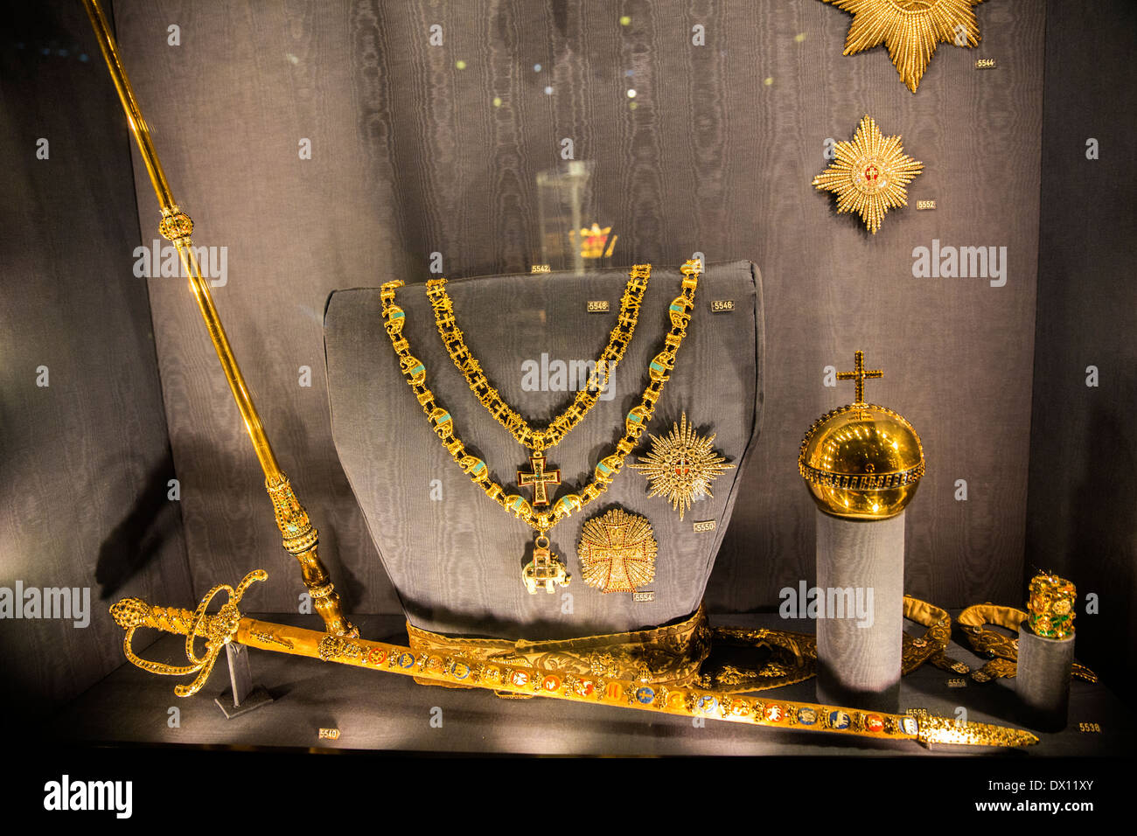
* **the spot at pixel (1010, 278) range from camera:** 106.9 cm
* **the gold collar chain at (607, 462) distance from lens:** 92.1 cm
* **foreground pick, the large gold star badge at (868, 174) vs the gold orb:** the gold orb
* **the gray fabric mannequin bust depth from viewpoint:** 97.1 cm
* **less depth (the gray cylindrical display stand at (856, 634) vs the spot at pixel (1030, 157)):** the gray cylindrical display stand at (856, 634)
